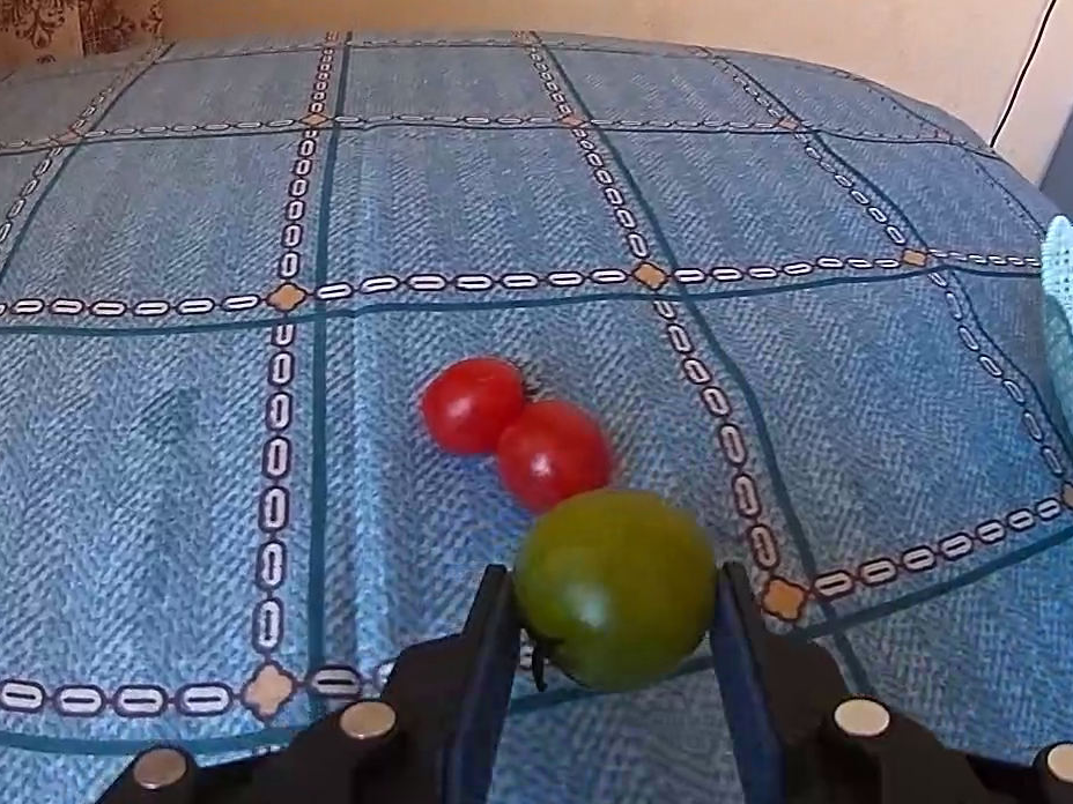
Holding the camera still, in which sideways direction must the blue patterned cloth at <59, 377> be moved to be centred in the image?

Right.

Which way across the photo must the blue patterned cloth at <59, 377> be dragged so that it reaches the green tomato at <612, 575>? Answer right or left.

Right.

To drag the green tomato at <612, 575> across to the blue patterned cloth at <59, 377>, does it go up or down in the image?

Up.

